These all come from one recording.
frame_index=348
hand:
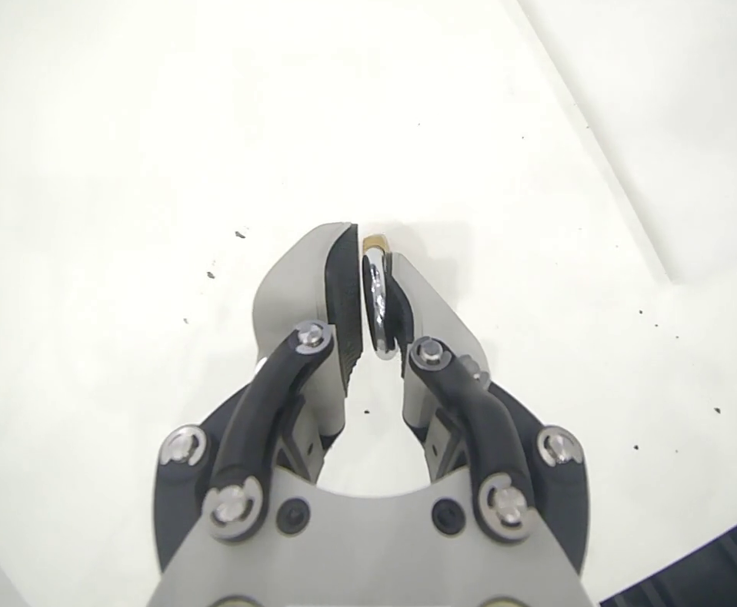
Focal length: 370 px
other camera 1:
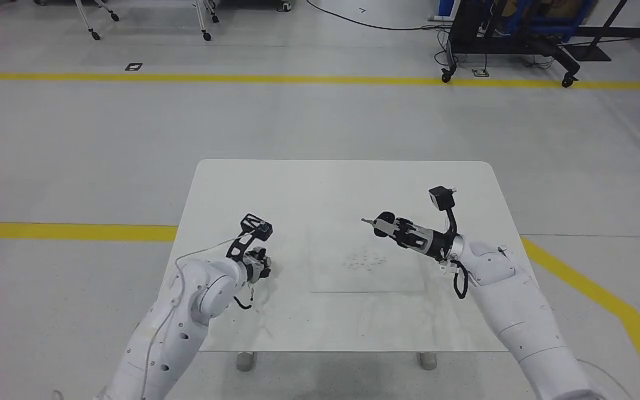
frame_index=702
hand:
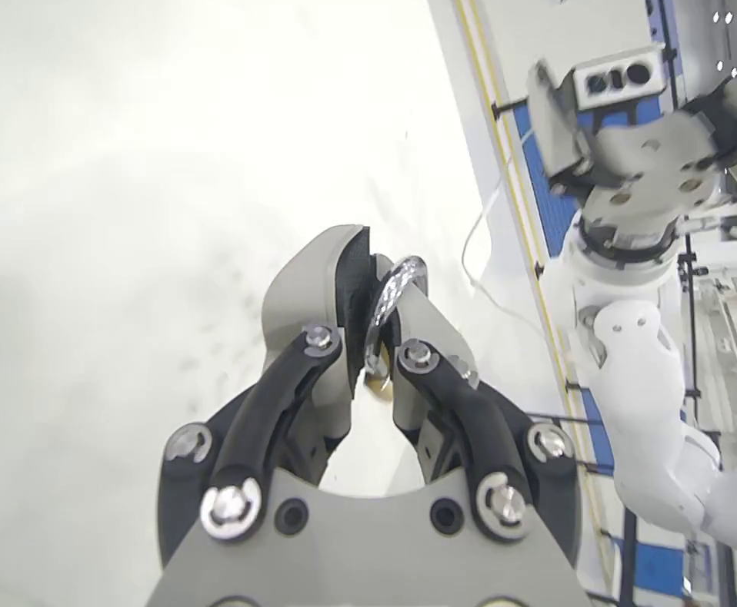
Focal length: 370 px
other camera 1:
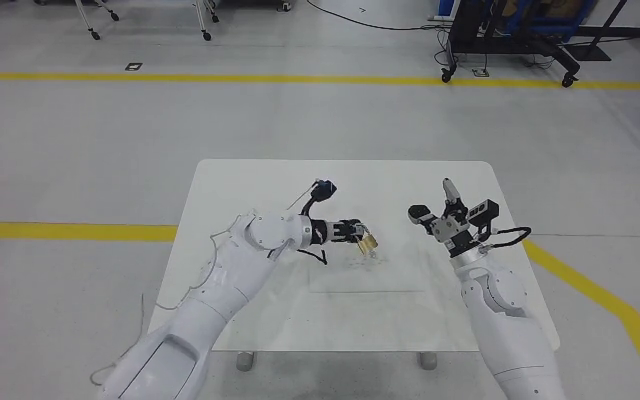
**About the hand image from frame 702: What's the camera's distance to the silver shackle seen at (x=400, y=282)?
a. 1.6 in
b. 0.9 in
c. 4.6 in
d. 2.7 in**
c

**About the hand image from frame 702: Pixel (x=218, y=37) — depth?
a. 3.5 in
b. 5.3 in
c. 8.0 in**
c

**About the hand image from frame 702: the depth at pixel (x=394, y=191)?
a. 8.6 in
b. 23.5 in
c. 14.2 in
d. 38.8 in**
c

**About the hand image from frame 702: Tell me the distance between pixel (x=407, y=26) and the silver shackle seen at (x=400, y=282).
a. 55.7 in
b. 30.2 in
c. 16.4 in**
c

